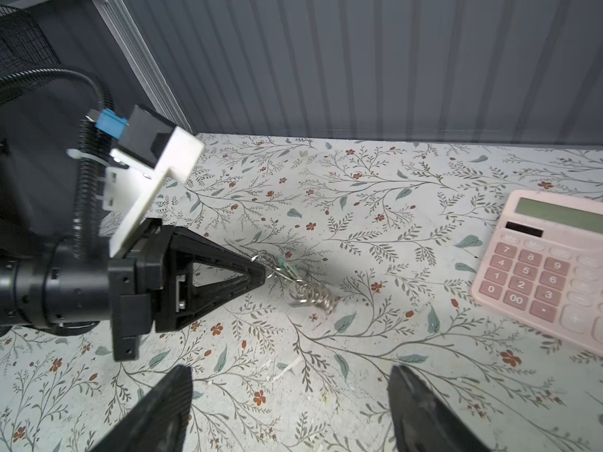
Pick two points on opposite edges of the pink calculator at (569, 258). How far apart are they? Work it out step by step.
Physical size ≈ 14.8 cm
Edges: (547, 333), (587, 200)
Apparent size = √((587 - 547)² + (333 - 200)²) = 139 px
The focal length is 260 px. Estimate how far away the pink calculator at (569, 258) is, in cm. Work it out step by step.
Depth = focal length · physical size / apparent size = 260 · 14.8 / 139 = 27.7 cm
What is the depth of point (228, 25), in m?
0.54
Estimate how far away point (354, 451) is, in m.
0.24
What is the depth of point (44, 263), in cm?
16.7
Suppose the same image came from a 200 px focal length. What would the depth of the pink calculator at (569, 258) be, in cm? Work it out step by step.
Depth = focal length · physical size / apparent size = 200 · 14.8 / 139 = 21.3 cm
